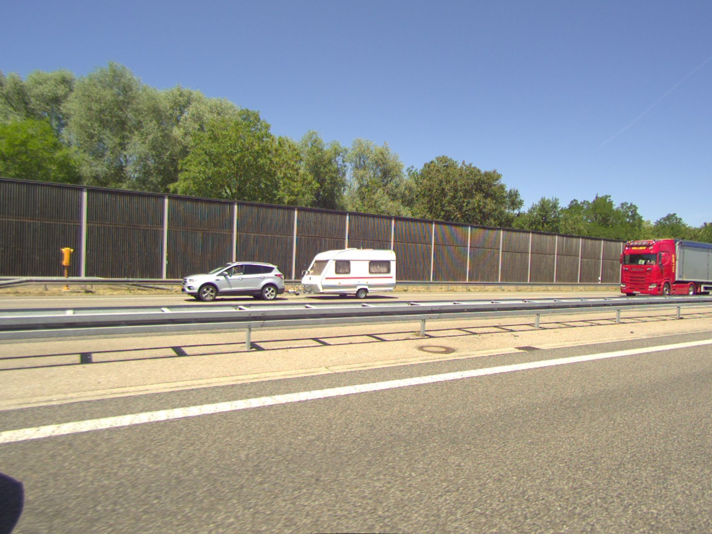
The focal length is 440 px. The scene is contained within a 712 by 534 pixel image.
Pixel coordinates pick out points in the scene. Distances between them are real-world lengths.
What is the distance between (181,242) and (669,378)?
976 inches

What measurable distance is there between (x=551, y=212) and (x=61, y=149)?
42609 millimetres

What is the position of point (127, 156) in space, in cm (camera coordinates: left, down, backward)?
(1818, -843, -3497)

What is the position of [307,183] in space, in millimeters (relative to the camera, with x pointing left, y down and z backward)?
(3883, -6493, -35325)

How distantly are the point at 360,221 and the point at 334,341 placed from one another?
24184mm

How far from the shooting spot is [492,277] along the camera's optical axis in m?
36.3

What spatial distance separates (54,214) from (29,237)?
5.11 feet

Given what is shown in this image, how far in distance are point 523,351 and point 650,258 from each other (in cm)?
2935

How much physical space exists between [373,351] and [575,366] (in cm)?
323

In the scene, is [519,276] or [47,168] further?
[519,276]

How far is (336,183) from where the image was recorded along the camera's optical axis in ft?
141

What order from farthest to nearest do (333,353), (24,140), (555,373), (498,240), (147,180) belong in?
(498,240)
(147,180)
(24,140)
(333,353)
(555,373)

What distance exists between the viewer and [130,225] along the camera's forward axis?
2456 cm

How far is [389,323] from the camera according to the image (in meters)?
10.8

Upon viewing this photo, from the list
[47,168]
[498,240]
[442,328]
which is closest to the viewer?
[442,328]

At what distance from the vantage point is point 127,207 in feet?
80.1

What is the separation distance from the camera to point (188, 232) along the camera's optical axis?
85.5ft

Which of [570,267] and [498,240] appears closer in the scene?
[498,240]

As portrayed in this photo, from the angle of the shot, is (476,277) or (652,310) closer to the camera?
(652,310)

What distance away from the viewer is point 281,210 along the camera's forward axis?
28992 mm

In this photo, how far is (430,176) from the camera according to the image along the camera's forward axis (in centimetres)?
3809

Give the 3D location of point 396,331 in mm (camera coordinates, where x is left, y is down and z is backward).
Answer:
(-896, 1375, -9747)

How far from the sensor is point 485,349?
8140 mm
